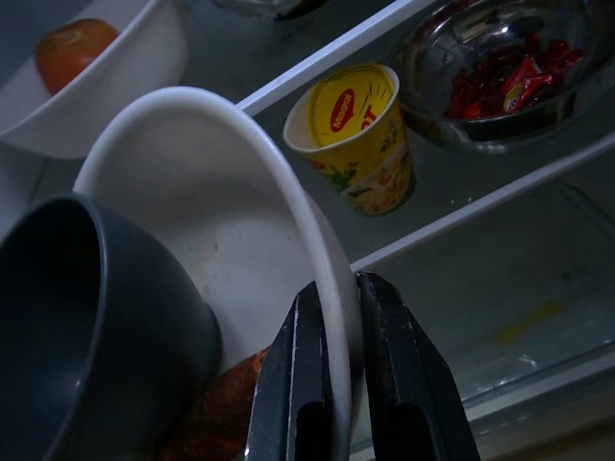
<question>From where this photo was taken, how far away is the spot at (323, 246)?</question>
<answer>71 mm.</answer>
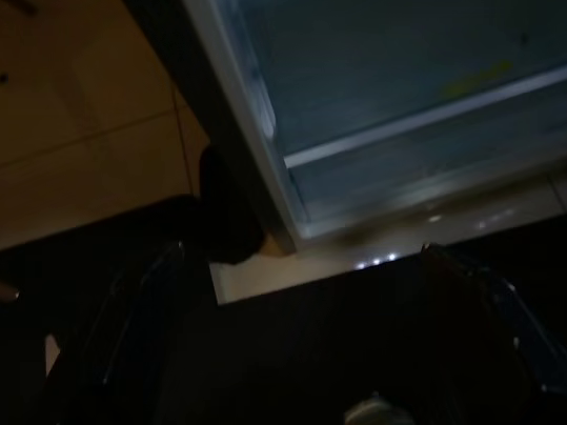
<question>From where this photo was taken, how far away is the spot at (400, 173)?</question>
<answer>535 mm.</answer>
